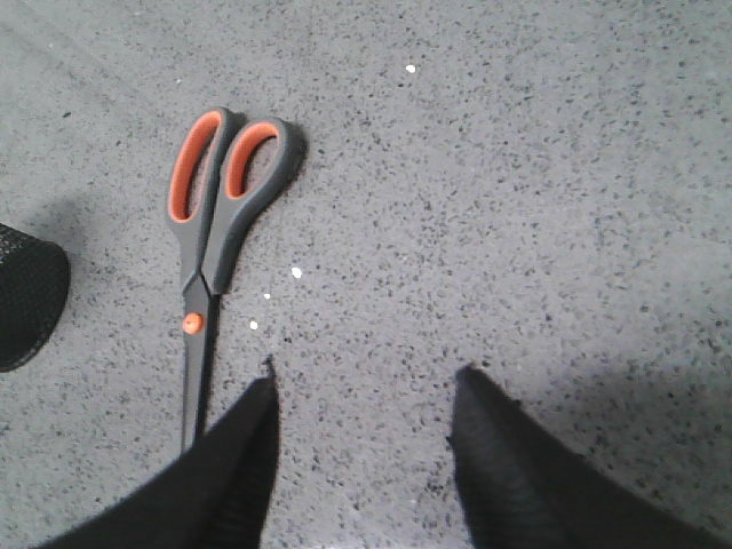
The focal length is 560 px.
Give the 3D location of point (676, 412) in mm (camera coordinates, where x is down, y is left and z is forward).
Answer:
(45, -92, 170)

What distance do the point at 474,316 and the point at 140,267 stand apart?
191mm

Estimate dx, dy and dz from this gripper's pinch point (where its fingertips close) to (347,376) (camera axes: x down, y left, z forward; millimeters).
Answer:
(14, 10, 107)

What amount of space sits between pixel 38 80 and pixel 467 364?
0.420 meters

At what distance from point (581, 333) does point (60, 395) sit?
0.262 m

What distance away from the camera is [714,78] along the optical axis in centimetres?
20.2

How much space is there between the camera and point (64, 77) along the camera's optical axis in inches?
16.76

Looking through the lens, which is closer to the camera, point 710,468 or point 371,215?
point 710,468

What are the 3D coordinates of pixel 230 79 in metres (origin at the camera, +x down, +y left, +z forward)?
(-0.108, 0.083, 0.332)

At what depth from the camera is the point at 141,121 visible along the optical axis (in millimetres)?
357

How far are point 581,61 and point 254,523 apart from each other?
0.214 meters

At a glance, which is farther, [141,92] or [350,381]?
[141,92]

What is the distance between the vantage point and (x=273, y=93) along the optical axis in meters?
0.310

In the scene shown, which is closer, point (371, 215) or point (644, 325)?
point (644, 325)

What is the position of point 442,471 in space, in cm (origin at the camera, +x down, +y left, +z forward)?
(7.2, -2.5, 19.5)

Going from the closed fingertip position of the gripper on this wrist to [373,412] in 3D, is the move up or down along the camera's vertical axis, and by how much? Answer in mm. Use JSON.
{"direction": "down", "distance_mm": 25}

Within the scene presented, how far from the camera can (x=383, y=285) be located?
232mm

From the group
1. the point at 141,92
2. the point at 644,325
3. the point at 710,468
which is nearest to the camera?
the point at 710,468

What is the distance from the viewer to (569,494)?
7.1 cm

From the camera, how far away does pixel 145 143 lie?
1.137ft

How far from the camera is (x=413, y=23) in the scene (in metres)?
0.281

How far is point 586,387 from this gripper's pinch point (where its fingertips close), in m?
0.097

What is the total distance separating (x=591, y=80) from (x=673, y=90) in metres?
0.030

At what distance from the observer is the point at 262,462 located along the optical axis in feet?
0.310

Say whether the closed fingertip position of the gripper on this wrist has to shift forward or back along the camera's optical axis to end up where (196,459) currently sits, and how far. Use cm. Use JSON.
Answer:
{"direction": "back", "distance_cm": 3.5}

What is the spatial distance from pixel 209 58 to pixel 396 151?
0.164m

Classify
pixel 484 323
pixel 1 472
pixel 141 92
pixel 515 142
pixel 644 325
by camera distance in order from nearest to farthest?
pixel 644 325 < pixel 484 323 < pixel 515 142 < pixel 1 472 < pixel 141 92
